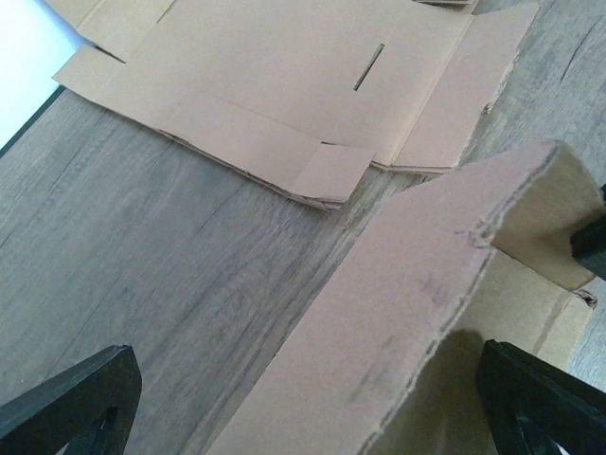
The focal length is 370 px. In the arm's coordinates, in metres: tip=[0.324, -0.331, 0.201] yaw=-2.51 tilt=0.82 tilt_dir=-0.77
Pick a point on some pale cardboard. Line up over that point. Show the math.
Pale cardboard: at (295, 94)
Spot straight below the gripper: (355, 370)
Gap right in the picture ≈ -0.043 m
Gap up in the picture ≈ 0.250 m
Picture right, in the arm's axes = (cos(yaw), sin(yaw)) = (cos(-2.51), sin(-2.51)) = (-0.807, -0.590)
Picture up, in the arm's axes = (-sin(yaw), cos(yaw)) = (0.590, -0.807)
Move = gap right · picture right + gap up · picture up = -0.043 · (-0.807, -0.590) + 0.250 · (0.590, -0.807) = (0.182, -0.176) m
Goal = tip + move = (0.324, -0.331) + (0.182, -0.176) = (0.506, -0.507) m
Distance to move = √(0.182² + (-0.176)²) = 0.253 m
Lined up to begin with (within 0.02 m)? 0.253 ≥ 0.02, so no
